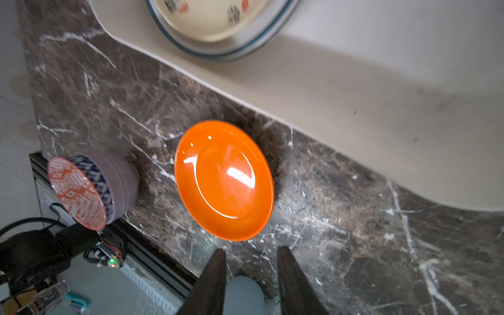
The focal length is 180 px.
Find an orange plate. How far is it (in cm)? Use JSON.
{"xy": [223, 173], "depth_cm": 24.2}
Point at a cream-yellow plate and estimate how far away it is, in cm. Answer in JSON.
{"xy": [207, 21], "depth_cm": 17.2}
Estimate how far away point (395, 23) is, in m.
0.142
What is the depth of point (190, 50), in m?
0.179
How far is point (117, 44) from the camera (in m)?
0.271
